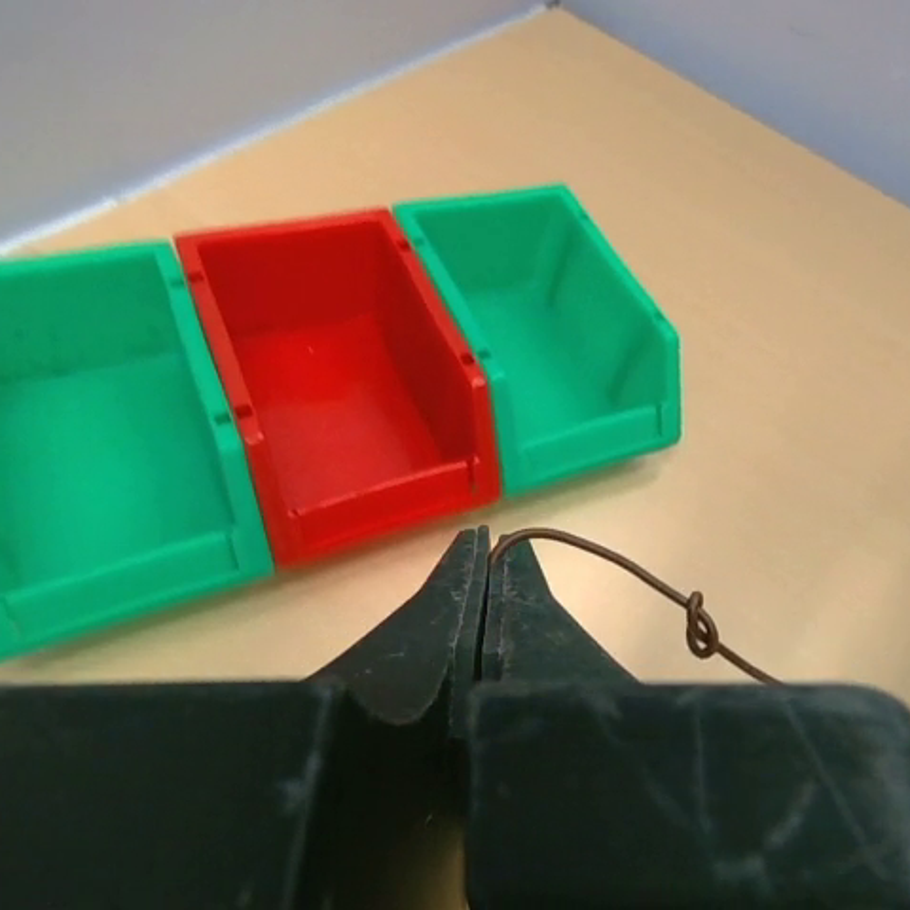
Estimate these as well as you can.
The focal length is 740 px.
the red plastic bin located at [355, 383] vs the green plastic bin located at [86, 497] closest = green plastic bin
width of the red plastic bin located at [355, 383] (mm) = 119
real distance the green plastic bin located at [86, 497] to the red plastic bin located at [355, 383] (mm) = 157
